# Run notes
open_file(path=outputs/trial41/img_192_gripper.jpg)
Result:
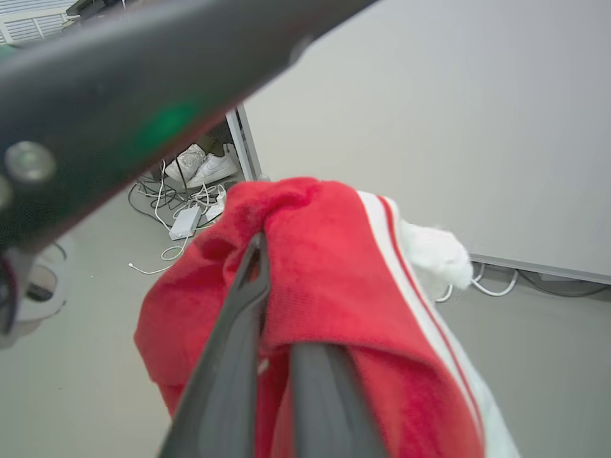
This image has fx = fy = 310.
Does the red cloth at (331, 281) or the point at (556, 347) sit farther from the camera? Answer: The point at (556, 347).
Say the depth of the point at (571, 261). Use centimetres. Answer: 61.3cm.
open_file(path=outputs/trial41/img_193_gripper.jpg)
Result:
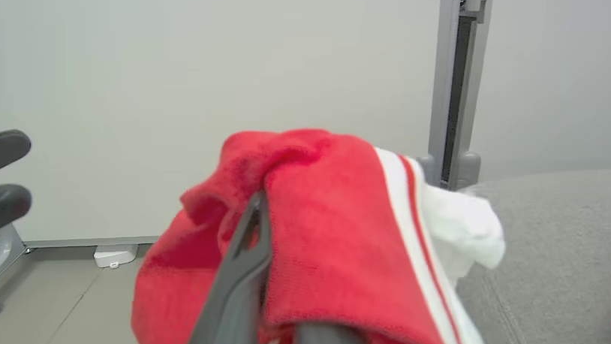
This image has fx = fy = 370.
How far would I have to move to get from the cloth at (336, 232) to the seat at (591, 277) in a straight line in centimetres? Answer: 29.4cm.
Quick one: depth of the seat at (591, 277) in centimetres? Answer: 27.5cm.
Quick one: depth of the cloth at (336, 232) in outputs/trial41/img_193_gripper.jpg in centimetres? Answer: 7.5cm.
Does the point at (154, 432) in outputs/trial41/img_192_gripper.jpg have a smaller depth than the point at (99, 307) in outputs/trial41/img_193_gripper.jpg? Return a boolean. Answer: True
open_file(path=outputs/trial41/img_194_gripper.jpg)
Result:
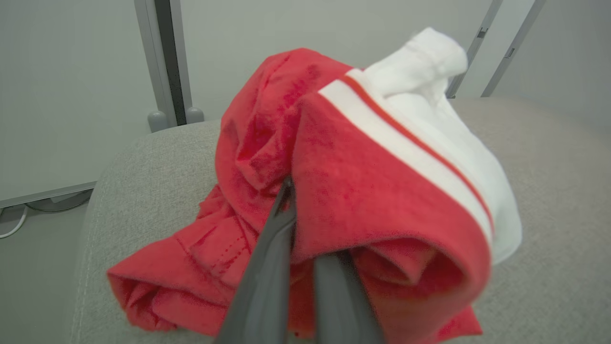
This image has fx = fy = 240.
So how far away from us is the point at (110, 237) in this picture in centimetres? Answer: 17.4cm.
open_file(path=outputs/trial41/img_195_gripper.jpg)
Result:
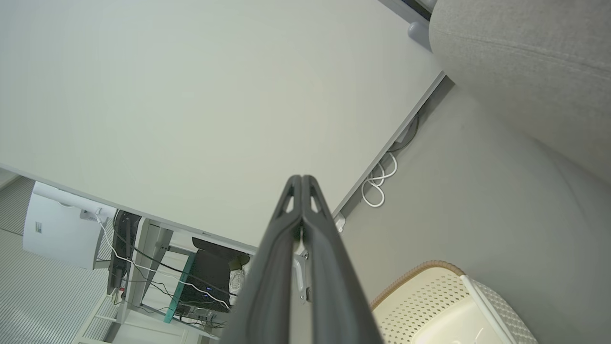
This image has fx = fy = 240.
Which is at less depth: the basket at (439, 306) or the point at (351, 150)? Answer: The basket at (439, 306).
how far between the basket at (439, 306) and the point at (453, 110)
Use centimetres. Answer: 52.9cm.
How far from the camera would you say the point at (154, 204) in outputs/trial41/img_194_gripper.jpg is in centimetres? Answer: 19.2cm.
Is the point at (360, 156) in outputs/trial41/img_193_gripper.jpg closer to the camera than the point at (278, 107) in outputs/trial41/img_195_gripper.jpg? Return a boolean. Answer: True
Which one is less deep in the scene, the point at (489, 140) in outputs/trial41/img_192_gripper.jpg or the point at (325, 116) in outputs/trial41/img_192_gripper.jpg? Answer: The point at (489, 140) in outputs/trial41/img_192_gripper.jpg.
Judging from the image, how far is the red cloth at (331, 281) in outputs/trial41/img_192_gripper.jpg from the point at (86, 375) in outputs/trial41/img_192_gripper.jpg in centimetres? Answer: 90.1cm.
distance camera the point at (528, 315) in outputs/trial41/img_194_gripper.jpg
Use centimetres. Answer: 13.9cm.
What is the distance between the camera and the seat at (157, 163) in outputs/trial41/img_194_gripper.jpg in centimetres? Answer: 23.5cm.
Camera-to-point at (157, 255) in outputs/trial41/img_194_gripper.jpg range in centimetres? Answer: 9.7cm.
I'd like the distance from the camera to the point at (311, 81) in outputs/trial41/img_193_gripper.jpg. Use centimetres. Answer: 64.5cm.
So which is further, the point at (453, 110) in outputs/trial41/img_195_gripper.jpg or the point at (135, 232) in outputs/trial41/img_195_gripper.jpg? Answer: The point at (135, 232) in outputs/trial41/img_195_gripper.jpg.
